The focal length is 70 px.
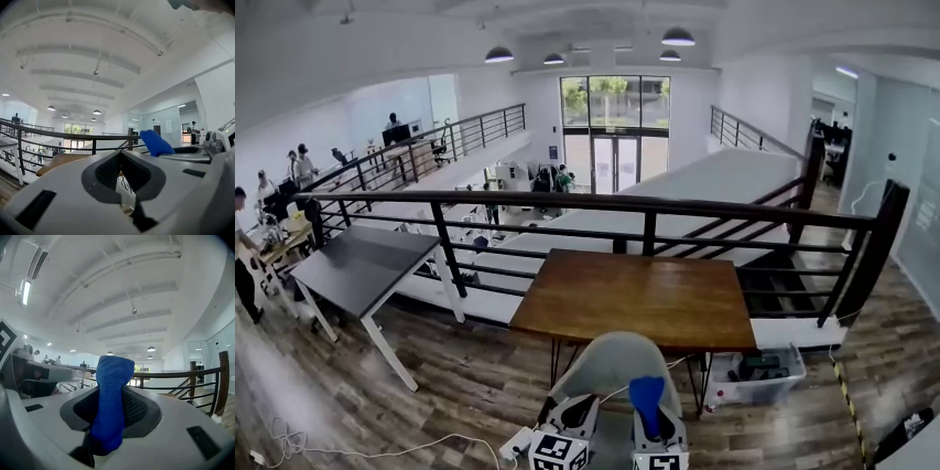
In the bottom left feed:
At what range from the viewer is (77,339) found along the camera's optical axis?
420.7 cm

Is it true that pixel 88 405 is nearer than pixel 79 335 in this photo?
Yes

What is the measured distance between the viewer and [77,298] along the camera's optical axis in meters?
2.031

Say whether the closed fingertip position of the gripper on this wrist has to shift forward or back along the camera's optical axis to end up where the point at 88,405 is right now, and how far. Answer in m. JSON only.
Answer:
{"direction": "back", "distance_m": 0.039}

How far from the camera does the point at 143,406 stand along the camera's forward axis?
57 mm

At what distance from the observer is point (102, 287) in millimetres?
1835

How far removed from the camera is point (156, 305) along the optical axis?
2489 mm

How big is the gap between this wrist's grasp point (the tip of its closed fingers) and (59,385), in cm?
284.3

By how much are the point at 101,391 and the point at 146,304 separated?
3418mm

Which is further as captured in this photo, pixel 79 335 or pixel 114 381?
pixel 79 335

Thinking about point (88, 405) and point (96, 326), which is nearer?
point (88, 405)

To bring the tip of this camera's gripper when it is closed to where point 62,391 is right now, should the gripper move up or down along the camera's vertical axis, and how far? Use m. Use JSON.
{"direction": "down", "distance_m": 1.280}

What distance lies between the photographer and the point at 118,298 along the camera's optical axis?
229.3cm

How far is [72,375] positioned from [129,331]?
4.621 metres

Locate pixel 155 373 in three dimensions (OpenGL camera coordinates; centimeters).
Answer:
(58.8, -32.7, -99.8)

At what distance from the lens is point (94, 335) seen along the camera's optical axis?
16.436 feet

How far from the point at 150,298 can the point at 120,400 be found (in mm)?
3252

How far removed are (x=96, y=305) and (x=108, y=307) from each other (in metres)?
0.552

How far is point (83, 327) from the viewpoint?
4.031 m

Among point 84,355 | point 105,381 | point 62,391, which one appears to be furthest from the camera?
point 84,355

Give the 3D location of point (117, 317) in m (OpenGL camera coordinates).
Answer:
(0.034, 1.827, -3.461)

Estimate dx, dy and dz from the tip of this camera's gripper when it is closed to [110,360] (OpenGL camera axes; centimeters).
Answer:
(0.5, 3.9, -1.7)

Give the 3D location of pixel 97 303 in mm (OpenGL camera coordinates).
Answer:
(-796, 2068, -2475)

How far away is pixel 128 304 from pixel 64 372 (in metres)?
3.331

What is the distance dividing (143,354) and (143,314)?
12.593ft

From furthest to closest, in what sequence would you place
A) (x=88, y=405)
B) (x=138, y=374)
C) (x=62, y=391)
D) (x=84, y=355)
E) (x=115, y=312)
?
(x=84, y=355) → (x=115, y=312) → (x=62, y=391) → (x=138, y=374) → (x=88, y=405)

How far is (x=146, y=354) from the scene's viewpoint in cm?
609.5
